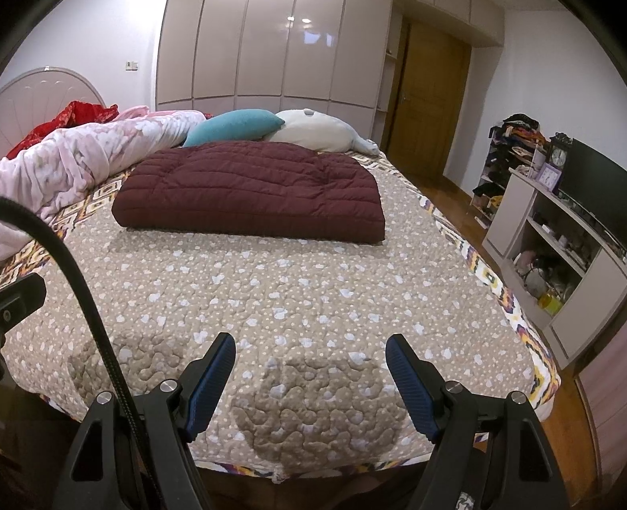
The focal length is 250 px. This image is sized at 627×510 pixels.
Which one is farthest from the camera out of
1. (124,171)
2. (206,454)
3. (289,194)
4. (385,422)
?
(124,171)

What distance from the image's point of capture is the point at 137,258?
325 millimetres

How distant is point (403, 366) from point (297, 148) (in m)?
0.575

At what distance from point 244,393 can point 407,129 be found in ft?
10.332

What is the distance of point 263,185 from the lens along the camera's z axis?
0.408 metres

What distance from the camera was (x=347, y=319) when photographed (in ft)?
0.931

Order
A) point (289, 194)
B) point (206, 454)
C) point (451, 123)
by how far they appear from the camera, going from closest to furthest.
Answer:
point (206, 454), point (289, 194), point (451, 123)

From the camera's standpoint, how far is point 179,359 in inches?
8.14

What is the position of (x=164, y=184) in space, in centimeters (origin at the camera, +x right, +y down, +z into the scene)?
(-26.8, -13.2, 37.4)

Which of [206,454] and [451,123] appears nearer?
[206,454]

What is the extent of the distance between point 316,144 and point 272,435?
101.6cm

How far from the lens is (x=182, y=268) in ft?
1.052

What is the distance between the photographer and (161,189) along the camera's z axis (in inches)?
14.35

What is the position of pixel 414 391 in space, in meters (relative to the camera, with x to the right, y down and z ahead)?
(0.039, 0.051, 0.078)

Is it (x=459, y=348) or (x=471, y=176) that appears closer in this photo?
(x=459, y=348)

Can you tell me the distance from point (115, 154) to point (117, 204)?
0.534 meters

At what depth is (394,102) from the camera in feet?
7.868

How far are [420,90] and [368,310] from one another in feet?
10.149

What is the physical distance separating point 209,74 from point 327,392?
2.506 m

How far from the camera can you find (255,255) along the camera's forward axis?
0.362m

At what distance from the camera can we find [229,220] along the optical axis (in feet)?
1.244

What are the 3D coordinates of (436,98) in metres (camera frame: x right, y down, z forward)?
(1.516, -1.962, 2.306)

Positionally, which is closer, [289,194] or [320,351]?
[320,351]
